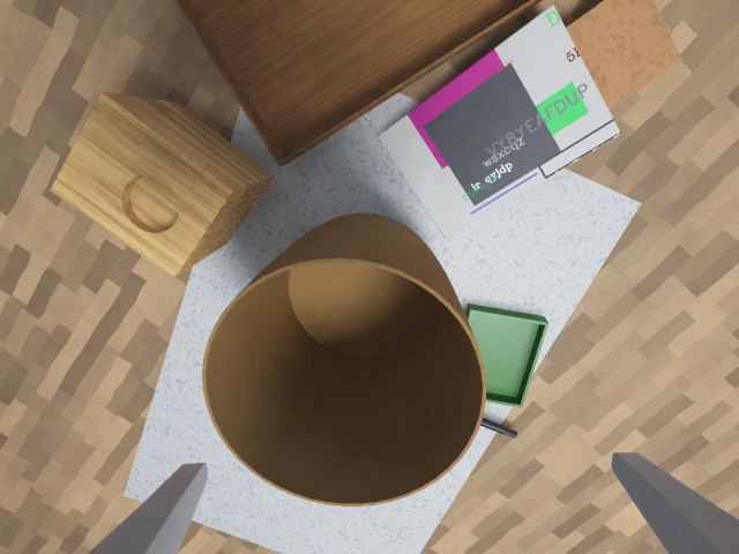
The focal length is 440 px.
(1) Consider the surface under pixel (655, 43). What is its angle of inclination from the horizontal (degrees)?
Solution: 0 degrees
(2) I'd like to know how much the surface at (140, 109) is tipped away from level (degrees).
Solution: 90 degrees
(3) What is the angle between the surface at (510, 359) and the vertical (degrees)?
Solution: 90 degrees
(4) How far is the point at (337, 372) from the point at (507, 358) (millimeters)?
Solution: 115 mm
